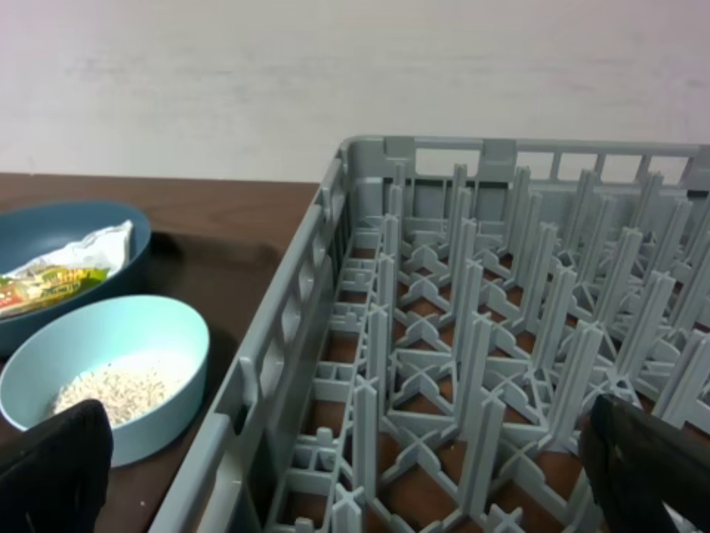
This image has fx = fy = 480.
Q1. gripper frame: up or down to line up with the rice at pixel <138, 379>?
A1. down

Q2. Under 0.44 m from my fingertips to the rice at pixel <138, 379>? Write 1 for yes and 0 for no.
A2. 1

